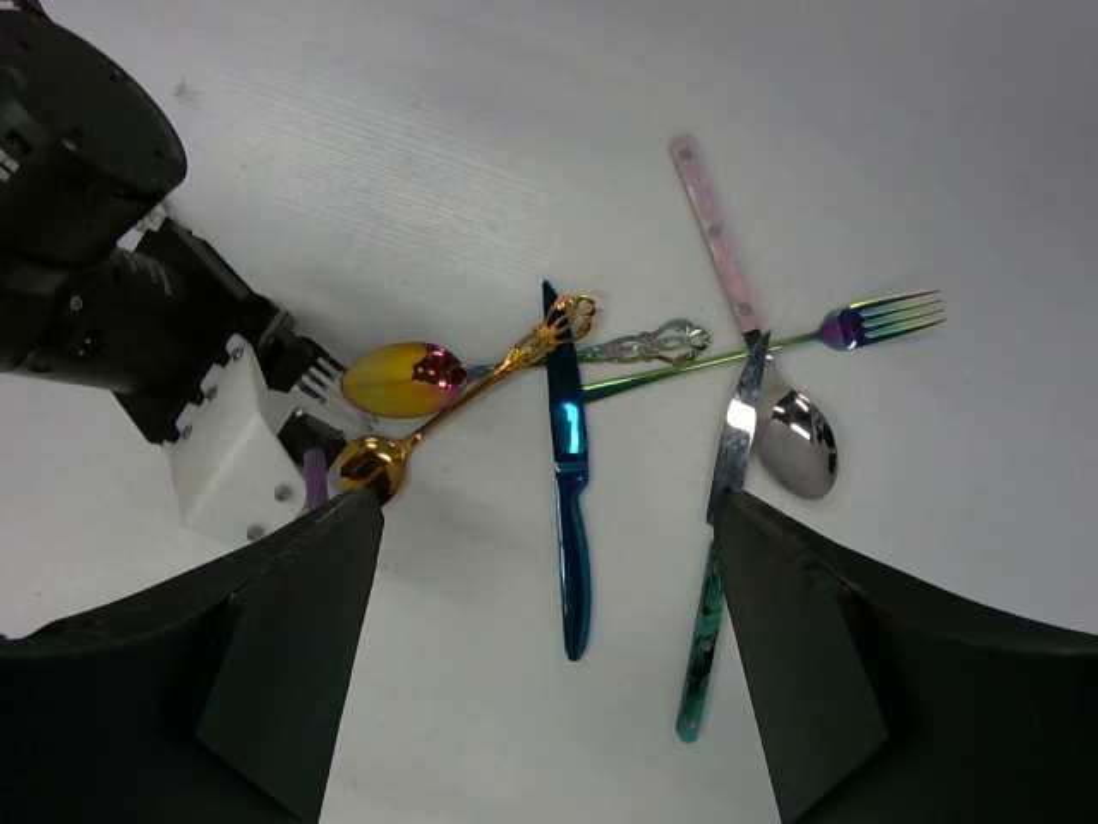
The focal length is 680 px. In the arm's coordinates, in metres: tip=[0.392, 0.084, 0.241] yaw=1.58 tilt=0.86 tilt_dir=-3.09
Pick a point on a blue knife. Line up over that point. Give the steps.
Blue knife: pixel (561, 368)
Going straight down, the gripper lands at: (571, 448)
Error right in the picture ≈ -0.005 m
Error up in the picture ≈ 0.045 m
Picture right, in the arm's axes = (cos(yaw), sin(yaw)) = (cos(1.58), sin(1.58)) = (-0.009, 1.000)
Picture up, in the arm's axes = (-sin(yaw), cos(yaw)) = (-1.000, -0.009)
Move = error right × picture right + error up × picture up = -0.005 × (-0.009, 1.000) + 0.045 × (-1.000, -0.009) = (-0.045, -0.005) m
Target = tip + move = (0.392, 0.084) + (-0.045, -0.005) = (0.347, 0.079) m
Length of the move = √((-0.045)² + (-0.005)²) = 0.045 m
Lined up before the move (within 0.02 m)? 0.045 ≥ 0.02, so no
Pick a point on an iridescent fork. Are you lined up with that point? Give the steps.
Iridescent fork: pixel (860, 325)
Going straight down, the gripper lands at: (571, 448)
Error right in the picture ≈ 0.161 m
Error up in the picture ≈ 0.068 m
Picture right, in the arm's axes = (cos(yaw), sin(yaw)) = (cos(1.58), sin(1.58)) = (-0.009, 1.000)
Picture up, in the arm's axes = (-sin(yaw), cos(yaw)) = (-1.000, -0.009)
Move = error right × picture right + error up × picture up = 0.161 × (-0.009, 1.000) + 0.068 × (-1.000, -0.009) = (-0.069, 0.160) m
Target = tip + move = (0.392, 0.084) + (-0.069, 0.160) = (0.323, 0.244) m
Length of the move = √((-0.069)² + 0.160²) = 0.174 m
Lined up (within 0.02 m)? 0.174 ≥ 0.02, so no
